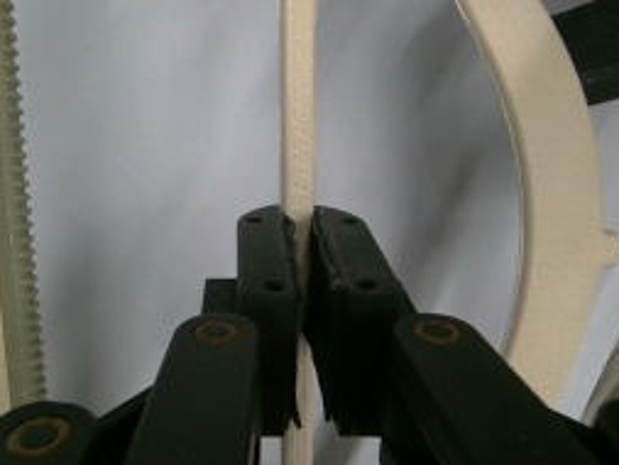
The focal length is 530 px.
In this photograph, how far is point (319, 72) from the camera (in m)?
0.143

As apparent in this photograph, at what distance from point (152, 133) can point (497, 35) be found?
7.7 cm

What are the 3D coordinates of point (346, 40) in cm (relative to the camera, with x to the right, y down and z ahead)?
(1.0, -5.2, 14.6)

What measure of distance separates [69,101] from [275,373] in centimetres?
8.2

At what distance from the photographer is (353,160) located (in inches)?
5.82

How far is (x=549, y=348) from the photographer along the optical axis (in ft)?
0.351

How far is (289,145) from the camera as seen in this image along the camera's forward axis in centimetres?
9.6

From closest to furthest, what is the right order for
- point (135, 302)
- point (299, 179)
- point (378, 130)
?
point (299, 179) → point (135, 302) → point (378, 130)

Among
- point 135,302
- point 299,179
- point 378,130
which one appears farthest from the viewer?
point 378,130

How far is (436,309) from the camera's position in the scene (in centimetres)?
15.9

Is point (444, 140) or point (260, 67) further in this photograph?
point (444, 140)

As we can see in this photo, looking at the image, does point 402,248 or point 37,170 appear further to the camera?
point 402,248

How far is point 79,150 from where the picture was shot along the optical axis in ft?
0.394

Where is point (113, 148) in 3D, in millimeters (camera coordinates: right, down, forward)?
(-46, -20, 123)

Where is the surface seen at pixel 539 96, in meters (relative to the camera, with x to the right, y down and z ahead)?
(0.041, -0.024, 0.101)

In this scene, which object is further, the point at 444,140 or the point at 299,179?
the point at 444,140

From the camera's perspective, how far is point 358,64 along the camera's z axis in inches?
5.83

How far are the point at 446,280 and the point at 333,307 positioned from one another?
0.294ft

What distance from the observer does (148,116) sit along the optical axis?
0.126 meters

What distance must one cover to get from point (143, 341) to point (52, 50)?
0.233ft

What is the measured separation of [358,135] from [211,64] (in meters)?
0.044

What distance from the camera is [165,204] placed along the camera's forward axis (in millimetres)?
128
